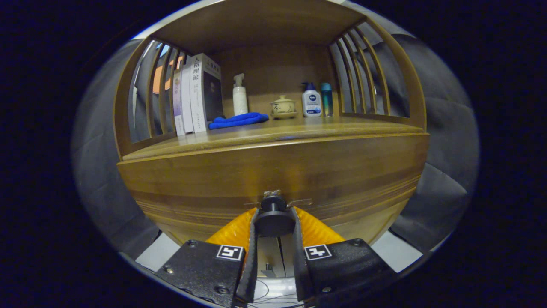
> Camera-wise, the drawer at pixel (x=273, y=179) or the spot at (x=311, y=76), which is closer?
It's the drawer at pixel (x=273, y=179).
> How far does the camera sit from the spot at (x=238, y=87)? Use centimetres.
I'd estimate 38.4 centimetres.
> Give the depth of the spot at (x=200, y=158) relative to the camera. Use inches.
About 5.1 inches from the camera.
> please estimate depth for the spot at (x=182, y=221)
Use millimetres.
Around 154 millimetres.
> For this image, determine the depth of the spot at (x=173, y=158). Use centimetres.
Roughly 12.7 centimetres from the viewpoint.
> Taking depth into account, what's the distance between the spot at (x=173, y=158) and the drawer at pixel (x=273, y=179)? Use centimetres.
approx 11.9 centimetres
